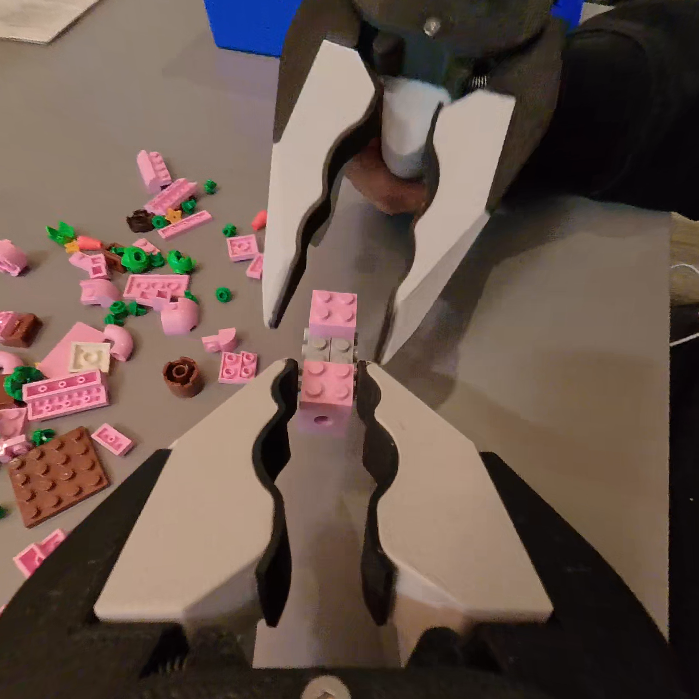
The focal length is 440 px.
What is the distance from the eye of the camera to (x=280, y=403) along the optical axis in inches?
4.33

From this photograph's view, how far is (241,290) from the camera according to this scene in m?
0.241

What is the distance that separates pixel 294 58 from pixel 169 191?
13.8 centimetres

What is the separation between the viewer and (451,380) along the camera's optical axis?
210 mm

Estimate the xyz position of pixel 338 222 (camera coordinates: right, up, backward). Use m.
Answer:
(-0.008, 0.074, -0.279)

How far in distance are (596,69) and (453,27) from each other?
0.466ft

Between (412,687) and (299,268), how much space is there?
139mm

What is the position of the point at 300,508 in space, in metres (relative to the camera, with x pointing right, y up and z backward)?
(-0.020, -0.065, -0.169)

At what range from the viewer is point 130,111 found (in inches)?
13.69

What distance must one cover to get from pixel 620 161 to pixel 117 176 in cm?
31.0

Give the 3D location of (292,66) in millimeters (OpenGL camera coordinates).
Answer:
(-22, 98, -171)

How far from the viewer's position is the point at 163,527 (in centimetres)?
7.1

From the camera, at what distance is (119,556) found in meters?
0.066

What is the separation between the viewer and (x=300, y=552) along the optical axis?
15.8 cm

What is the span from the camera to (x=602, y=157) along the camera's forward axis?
0.281 m

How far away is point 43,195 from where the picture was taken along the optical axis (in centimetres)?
28.3
